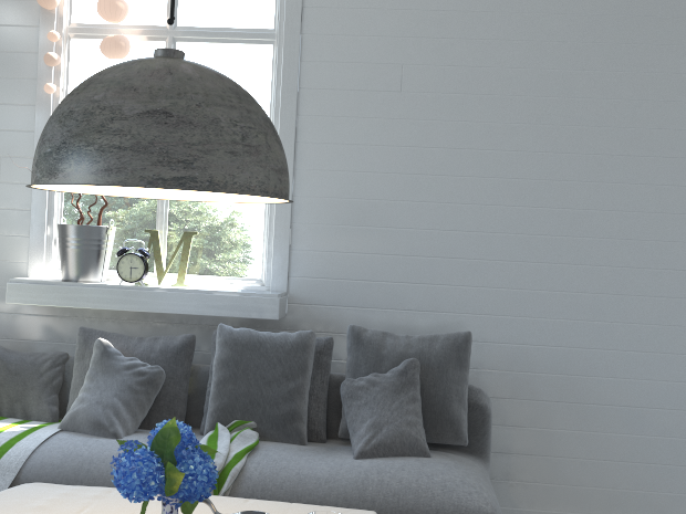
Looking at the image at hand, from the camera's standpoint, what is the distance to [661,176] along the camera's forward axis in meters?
5.24

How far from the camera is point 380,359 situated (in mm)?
4876

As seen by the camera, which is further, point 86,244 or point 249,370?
point 86,244

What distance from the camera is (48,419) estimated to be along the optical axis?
4902 millimetres

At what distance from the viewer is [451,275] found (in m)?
5.33

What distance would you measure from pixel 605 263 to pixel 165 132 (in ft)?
12.3

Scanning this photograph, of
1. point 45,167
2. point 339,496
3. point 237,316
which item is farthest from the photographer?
point 237,316

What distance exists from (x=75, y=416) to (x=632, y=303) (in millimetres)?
2924

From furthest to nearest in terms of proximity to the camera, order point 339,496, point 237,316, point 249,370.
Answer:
point 237,316 → point 249,370 → point 339,496

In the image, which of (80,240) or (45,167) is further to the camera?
(80,240)

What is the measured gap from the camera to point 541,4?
5.28 metres

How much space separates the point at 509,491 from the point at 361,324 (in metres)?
1.20

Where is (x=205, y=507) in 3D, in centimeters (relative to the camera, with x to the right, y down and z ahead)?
(-40, 73, 284)

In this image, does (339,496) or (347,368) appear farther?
(347,368)

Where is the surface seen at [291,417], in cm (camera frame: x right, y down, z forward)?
(-25, 77, 469)

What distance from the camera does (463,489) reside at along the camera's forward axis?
4149mm

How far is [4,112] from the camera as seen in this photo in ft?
18.1

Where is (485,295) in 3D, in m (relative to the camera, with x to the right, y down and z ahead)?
(0.77, 0.21, 5.32)

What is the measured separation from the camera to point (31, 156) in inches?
216

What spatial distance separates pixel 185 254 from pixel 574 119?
2219mm

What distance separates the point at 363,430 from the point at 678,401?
1.82 metres

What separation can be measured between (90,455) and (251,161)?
2.64m

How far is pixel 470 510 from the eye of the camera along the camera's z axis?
158 inches
